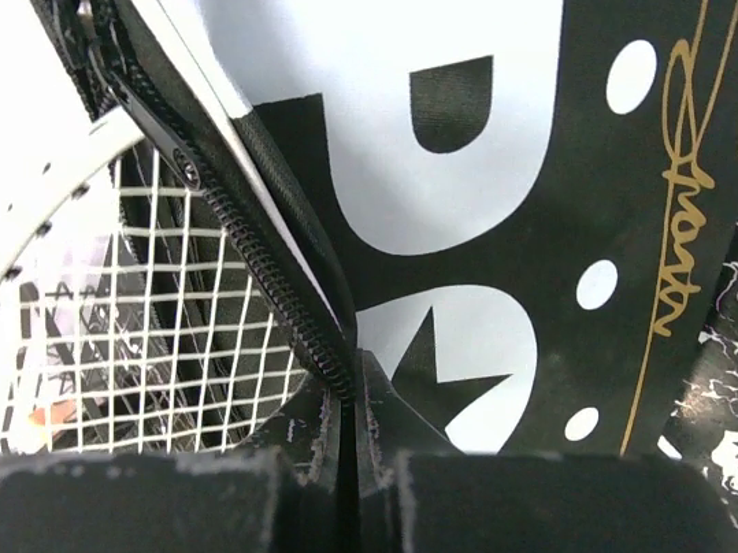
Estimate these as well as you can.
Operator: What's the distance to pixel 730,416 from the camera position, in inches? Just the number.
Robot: 9.5
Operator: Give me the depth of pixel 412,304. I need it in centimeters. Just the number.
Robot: 16.3
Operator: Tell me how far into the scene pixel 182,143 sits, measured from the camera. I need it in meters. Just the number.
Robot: 0.095
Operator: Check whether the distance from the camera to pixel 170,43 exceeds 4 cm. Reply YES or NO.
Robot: YES
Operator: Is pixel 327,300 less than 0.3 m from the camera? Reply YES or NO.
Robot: YES
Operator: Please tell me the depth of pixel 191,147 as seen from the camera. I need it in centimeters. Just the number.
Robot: 9.6
